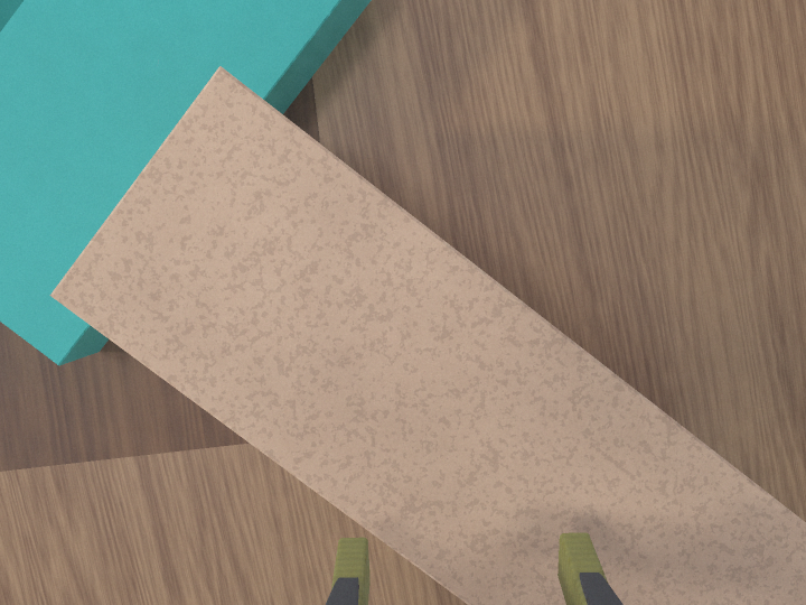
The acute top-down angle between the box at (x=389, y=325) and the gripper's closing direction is 39 degrees.
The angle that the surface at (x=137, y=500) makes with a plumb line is 90 degrees.
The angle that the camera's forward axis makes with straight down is 4 degrees.
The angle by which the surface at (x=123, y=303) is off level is 0 degrees.
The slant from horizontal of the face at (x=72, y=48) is 0 degrees.
